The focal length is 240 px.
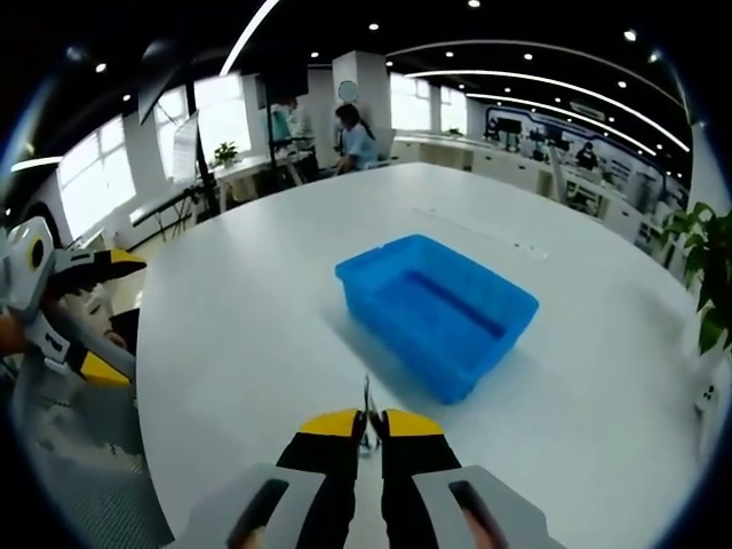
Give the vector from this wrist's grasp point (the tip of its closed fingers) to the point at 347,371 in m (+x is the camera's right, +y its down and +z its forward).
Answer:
(-0.023, 0.009, 0.082)

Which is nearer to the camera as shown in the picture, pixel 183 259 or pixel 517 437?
pixel 517 437

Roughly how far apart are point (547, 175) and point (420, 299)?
2704 millimetres

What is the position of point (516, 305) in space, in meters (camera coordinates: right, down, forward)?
(0.146, 0.014, 0.207)

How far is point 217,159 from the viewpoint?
227.7 centimetres

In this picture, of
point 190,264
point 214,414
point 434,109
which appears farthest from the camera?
point 434,109

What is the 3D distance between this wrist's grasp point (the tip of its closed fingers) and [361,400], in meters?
0.066

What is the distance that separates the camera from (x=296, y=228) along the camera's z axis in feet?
1.502

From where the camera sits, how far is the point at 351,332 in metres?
0.245

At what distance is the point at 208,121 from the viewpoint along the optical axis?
256.0 centimetres

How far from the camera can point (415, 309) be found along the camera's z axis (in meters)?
0.261

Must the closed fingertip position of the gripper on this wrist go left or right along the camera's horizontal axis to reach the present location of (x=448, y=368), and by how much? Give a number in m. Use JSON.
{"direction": "right", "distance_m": 0.051}

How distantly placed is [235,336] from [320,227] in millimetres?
282

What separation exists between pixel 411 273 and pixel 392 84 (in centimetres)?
536.5

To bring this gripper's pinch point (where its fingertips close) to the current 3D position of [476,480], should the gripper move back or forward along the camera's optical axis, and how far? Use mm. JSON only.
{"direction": "back", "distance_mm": 79}

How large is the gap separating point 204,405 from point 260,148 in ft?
14.587

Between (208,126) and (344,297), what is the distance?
14.427ft

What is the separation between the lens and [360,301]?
23.2 cm

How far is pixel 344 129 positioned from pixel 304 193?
61.57 inches

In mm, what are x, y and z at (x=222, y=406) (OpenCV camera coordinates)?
(-133, 105, 173)

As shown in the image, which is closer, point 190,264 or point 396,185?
point 190,264

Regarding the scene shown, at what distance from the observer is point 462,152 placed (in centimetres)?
301.3

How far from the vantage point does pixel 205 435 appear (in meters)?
0.148

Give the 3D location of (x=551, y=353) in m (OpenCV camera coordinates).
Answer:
(0.198, 0.067, 0.200)

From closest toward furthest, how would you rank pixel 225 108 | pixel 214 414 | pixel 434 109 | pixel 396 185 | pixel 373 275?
pixel 214 414 → pixel 373 275 → pixel 396 185 → pixel 225 108 → pixel 434 109

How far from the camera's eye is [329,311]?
0.269 metres

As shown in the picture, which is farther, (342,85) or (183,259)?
(342,85)
